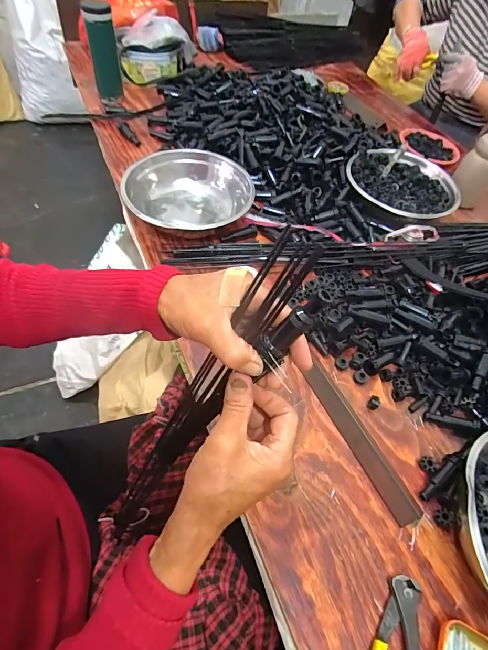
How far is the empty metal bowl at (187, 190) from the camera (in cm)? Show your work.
Endpoints: (119, 190), (254, 190)
Physical size ≈ 24.1 cm
Apparent size = 254 − 119 = 135 px
Focal length ≈ 360 px
Depth = focal length × physical size ÷ apparent size = 360 × 24.1 ÷ 135 = 64.3 cm
